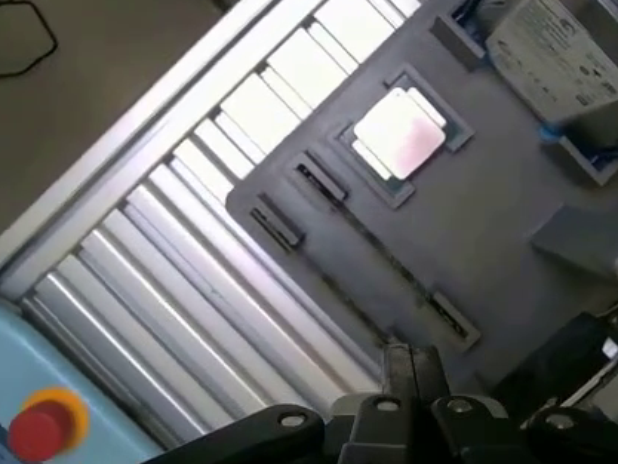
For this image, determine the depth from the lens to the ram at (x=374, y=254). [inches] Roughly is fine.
14
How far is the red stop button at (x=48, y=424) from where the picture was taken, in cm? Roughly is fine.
32
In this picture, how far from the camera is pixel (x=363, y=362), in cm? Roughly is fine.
36
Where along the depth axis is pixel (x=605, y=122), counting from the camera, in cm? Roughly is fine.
26
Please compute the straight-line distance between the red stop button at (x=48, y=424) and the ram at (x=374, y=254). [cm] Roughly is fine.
20
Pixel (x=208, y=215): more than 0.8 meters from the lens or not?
No
